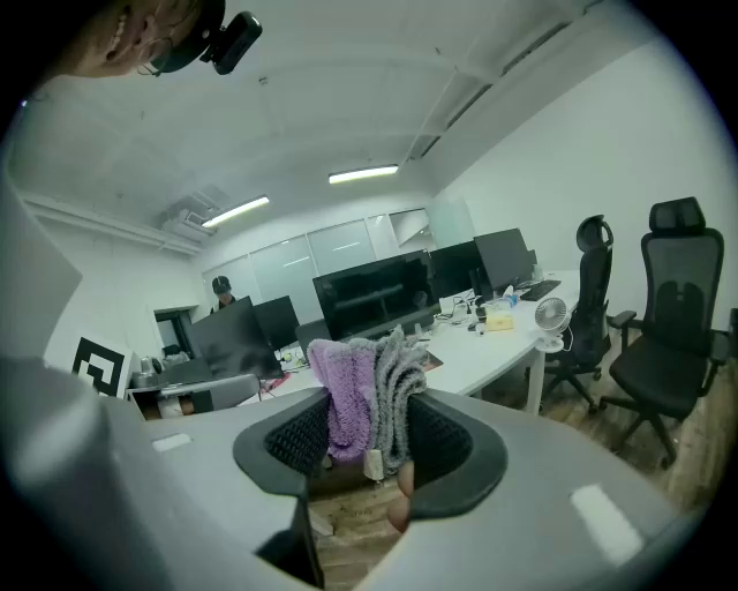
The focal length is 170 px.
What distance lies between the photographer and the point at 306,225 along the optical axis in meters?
3.225

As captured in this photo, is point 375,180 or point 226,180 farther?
point 375,180

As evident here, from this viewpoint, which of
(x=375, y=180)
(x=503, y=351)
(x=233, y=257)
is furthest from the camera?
(x=375, y=180)

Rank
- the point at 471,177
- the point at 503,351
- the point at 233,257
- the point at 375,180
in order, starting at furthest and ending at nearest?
the point at 375,180 → the point at 233,257 → the point at 471,177 → the point at 503,351

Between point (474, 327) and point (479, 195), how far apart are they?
303.0cm

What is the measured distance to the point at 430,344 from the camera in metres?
0.813

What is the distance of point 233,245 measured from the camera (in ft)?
9.714

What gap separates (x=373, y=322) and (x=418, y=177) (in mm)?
4211

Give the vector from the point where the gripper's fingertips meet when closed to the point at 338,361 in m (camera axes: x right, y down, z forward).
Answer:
(-0.010, -0.018, -0.013)

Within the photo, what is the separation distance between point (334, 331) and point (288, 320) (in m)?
0.674

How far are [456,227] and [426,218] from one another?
2.589 feet

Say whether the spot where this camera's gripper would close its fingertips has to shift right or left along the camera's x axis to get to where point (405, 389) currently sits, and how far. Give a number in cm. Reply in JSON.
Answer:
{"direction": "right", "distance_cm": 2.7}

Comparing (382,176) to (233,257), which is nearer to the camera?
(233,257)

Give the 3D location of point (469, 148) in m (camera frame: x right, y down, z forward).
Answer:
(1.811, -2.712, 2.297)

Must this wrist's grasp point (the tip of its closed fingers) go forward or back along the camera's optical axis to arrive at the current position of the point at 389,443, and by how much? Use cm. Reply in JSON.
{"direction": "back", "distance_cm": 2.4}

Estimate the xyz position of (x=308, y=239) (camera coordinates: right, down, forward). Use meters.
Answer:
(-1.200, -1.182, 3.257)

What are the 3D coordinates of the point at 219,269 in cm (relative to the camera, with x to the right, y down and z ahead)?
(-307.3, -61.2, 292.9)

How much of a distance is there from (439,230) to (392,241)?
1.115m

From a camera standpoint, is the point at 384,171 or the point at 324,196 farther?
the point at 324,196

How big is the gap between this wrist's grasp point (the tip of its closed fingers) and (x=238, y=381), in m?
0.156

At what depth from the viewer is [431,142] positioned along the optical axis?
2.949m

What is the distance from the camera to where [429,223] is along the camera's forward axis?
12.270ft

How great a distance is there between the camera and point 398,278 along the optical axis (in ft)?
2.942

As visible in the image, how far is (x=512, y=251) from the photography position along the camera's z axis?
109.8 centimetres

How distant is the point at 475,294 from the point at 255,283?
360.3cm

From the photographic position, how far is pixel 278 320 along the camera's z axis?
1.261m

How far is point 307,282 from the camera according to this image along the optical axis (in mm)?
3278
